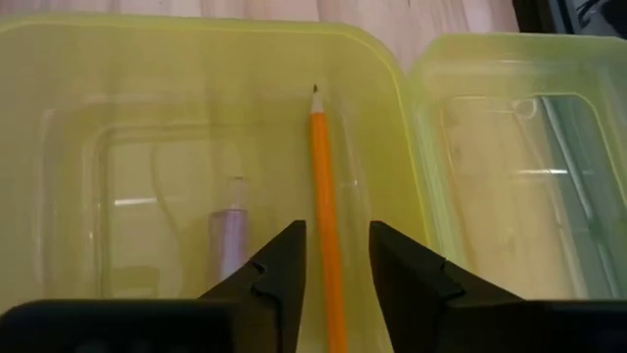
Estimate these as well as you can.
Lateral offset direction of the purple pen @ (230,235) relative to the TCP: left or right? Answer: Left, I think.
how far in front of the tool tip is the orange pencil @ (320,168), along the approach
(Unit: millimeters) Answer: I'd say 31 millimeters.
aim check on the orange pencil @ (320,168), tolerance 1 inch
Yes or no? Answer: yes
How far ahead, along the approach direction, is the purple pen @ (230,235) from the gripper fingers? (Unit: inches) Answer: 0.5 inches forward.
